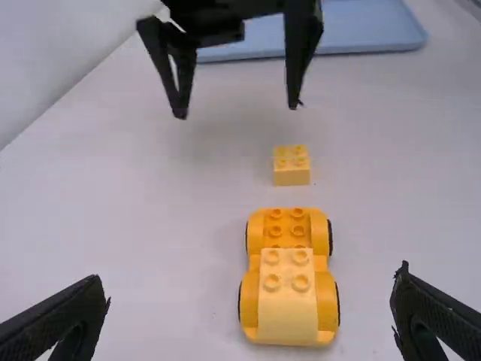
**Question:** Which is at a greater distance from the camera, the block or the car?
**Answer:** The block.

